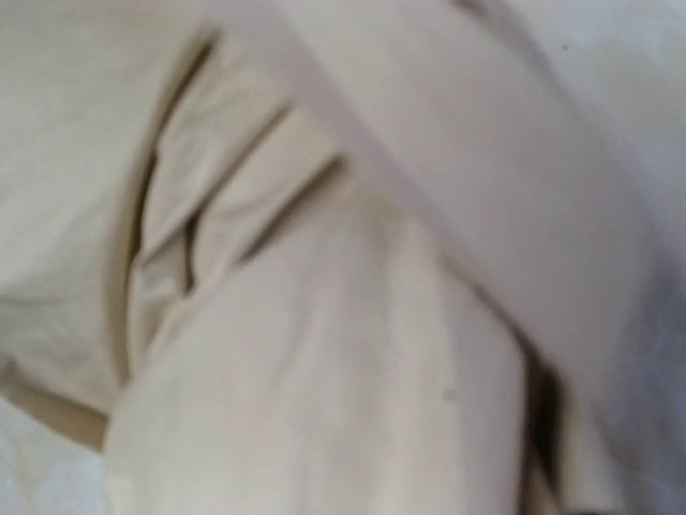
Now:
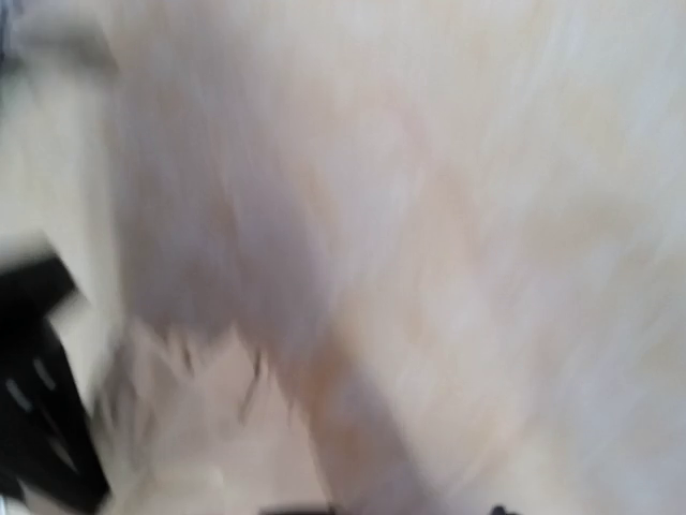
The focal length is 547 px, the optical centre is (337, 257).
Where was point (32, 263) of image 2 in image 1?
moved
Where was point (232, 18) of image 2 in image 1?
out of view
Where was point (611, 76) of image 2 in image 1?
out of view
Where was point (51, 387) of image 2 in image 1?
moved
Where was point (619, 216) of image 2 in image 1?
out of view
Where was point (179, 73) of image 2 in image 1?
out of view
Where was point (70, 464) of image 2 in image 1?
moved
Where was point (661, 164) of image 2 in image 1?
out of view
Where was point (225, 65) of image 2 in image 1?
out of view
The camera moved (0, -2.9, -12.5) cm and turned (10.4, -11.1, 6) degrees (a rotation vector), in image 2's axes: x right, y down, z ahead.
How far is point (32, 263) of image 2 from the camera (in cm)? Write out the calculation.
In image 1: it moved, so can't triangulate
Depth by eye ≈ 18.8 cm
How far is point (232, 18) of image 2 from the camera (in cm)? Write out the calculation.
In image 1: out of view, so can't triangulate
Depth by eye ≈ 40.6 cm
